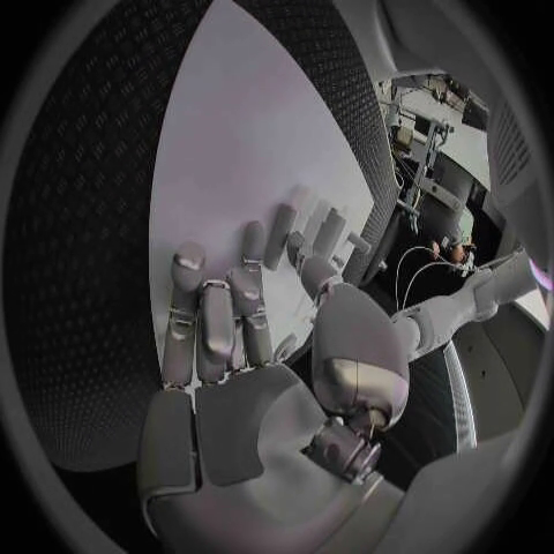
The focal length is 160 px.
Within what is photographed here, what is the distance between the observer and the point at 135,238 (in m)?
0.07

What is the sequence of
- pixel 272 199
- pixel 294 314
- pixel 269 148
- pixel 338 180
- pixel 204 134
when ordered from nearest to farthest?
pixel 204 134 → pixel 269 148 → pixel 272 199 → pixel 338 180 → pixel 294 314

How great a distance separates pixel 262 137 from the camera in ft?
0.29

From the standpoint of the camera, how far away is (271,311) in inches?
8.35

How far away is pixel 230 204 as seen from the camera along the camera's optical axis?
0.10m

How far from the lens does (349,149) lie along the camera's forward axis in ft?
0.50

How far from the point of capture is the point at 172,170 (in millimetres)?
66

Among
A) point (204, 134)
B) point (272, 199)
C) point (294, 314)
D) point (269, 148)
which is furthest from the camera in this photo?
point (294, 314)

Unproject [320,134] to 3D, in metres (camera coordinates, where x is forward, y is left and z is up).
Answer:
(0.117, -0.044, 0.105)

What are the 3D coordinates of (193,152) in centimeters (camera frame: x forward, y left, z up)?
(6.9, 4.4, 5.5)

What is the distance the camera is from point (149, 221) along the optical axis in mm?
73

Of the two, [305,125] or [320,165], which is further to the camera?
[320,165]

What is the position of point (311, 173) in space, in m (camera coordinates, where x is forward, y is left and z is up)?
(0.134, -0.037, 0.079)

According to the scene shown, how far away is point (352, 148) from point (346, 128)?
0.03 m

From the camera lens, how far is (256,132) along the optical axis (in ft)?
0.28

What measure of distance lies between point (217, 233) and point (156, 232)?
42mm

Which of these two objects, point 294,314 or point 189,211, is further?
point 294,314

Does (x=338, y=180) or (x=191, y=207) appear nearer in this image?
(x=191, y=207)

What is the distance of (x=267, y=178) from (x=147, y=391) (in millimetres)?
224

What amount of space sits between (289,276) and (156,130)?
176mm

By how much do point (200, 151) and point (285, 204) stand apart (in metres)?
0.08

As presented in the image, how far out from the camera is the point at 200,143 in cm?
6.9

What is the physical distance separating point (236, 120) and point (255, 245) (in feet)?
0.24
